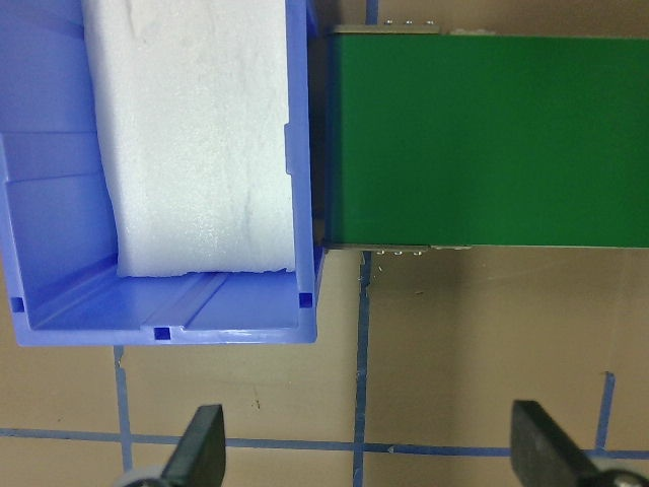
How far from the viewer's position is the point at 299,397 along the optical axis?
1.539 feet

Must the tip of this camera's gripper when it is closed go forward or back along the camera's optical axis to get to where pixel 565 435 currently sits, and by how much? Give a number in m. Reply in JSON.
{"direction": "back", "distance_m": 0.039}

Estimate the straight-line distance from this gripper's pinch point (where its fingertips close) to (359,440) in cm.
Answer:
34.6

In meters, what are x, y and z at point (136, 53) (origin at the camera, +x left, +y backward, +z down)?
(0.152, -0.374, -0.153)

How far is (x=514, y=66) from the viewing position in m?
0.330

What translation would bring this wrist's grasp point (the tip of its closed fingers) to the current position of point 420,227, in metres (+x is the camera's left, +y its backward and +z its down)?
(-0.058, -0.194, -0.071)

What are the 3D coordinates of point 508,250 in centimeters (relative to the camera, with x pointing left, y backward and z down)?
(-16.5, -42.9, 0.4)

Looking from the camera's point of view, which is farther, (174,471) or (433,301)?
(433,301)

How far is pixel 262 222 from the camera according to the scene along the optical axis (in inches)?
15.64

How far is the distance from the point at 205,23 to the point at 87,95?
11.2cm

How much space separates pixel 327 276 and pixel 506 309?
171 millimetres

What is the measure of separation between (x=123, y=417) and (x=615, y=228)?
1.585 feet

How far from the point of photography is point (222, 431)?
0.480ft

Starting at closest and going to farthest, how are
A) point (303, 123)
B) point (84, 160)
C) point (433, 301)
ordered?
point (303, 123), point (84, 160), point (433, 301)

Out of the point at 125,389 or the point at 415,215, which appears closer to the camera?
the point at 415,215

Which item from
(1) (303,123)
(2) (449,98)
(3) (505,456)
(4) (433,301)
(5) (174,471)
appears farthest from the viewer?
(3) (505,456)

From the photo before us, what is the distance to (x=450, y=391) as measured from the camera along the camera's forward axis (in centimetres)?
46.1

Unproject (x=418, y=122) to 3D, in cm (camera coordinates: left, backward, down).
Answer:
(-6.6, -34.0, -8.9)

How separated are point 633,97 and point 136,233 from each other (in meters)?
0.399

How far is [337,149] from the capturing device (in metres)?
0.347

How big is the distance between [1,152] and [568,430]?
53.2 cm

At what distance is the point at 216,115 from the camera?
0.380 m

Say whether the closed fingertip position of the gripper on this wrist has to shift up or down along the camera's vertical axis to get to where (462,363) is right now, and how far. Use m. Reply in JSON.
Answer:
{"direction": "down", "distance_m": 0.057}

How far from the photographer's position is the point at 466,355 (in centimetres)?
45.3

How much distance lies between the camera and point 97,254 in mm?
391

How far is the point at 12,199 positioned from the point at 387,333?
1.052ft

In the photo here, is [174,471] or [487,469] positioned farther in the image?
[487,469]
